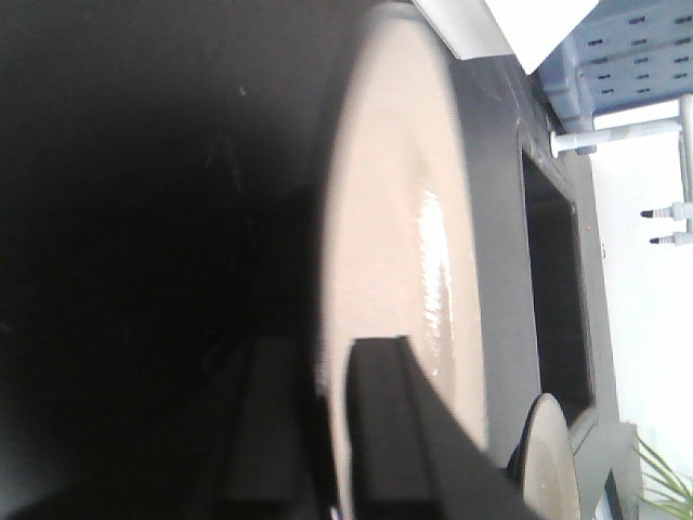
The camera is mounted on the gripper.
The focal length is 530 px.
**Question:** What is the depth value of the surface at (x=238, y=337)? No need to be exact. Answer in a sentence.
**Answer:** The z-distance from the camera to the surface at (x=238, y=337) is 173 mm.

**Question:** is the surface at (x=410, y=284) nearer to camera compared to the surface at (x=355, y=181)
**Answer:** Nope

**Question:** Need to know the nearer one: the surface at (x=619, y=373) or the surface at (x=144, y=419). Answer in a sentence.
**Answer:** In this photo, of the surface at (x=619, y=373) and the surface at (x=144, y=419), the one closer to the camera is the surface at (x=144, y=419).

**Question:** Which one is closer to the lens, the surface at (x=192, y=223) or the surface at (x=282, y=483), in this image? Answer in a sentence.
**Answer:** When the surface at (x=192, y=223) and the surface at (x=282, y=483) are compared by distance to the camera, the closer is the surface at (x=282, y=483).

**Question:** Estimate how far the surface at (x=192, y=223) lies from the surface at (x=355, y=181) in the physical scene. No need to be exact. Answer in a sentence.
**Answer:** The 3D distance between the surface at (x=355, y=181) and the surface at (x=192, y=223) comes to 54 mm.

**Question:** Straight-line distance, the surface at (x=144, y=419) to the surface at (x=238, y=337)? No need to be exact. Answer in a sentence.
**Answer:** The 3D distance between the surface at (x=144, y=419) and the surface at (x=238, y=337) comes to 40 mm.

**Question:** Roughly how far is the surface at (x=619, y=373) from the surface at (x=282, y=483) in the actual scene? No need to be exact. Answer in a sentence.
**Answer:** The distance separating the surface at (x=619, y=373) and the surface at (x=282, y=483) is roughly 1259 mm.

